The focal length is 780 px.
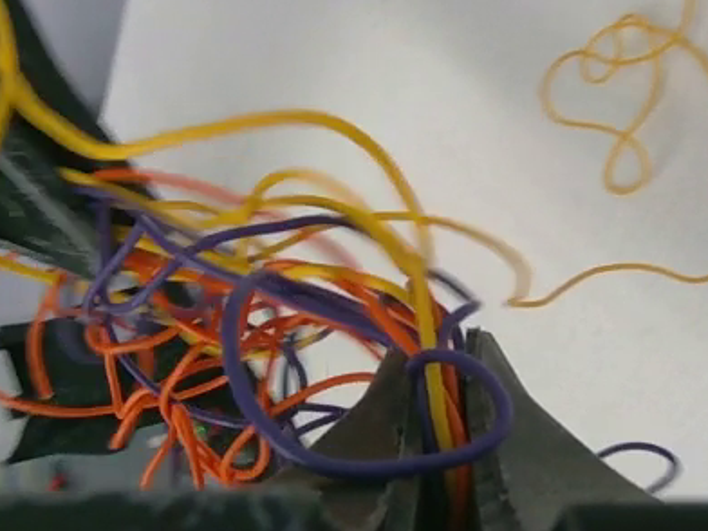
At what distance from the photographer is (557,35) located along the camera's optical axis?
13.32 inches

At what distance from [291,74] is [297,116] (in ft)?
0.09

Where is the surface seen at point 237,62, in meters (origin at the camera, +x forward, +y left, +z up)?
(0.551, 0.078, 0.141)

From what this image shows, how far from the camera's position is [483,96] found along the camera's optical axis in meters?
0.38

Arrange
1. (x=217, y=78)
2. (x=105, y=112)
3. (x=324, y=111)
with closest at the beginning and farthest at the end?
(x=324, y=111)
(x=217, y=78)
(x=105, y=112)

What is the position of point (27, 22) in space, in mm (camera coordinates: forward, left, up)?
(177, 69, 52)

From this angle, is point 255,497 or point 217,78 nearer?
point 255,497

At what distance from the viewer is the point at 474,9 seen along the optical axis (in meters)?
0.38

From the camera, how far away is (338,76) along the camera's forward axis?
1.522 ft

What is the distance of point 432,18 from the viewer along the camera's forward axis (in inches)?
15.68

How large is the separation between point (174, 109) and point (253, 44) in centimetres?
12.4

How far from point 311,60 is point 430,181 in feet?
0.42

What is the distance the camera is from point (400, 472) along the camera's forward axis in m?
0.08

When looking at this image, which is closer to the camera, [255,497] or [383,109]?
[255,497]

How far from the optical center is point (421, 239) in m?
0.42

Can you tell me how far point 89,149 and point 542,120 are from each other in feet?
0.75

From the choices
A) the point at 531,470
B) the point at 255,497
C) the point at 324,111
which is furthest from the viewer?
the point at 324,111

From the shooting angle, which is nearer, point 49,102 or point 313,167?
point 49,102

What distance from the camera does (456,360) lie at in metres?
0.12

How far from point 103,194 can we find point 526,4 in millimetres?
243

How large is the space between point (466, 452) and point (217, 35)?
52.7 centimetres

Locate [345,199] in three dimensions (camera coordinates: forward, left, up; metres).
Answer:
(0.470, 0.003, 0.039)

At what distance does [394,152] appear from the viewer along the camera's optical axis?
0.43 metres
